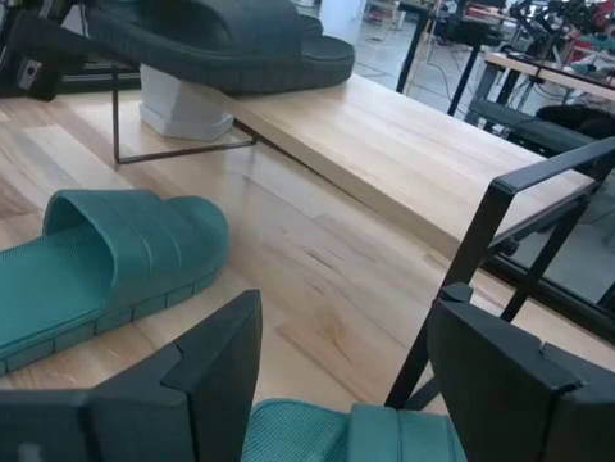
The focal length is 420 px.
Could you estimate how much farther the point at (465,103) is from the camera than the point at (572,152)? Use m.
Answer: Roughly 3.121 metres farther from the camera.
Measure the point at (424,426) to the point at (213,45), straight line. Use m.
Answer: Best guess: 0.277 metres.
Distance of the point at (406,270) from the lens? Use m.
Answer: The depth is 0.426 metres.
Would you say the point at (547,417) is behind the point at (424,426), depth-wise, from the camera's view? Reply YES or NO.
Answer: NO
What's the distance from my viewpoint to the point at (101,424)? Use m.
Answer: It's 0.036 metres away.
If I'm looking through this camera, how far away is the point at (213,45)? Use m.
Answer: Depth: 0.296 metres.
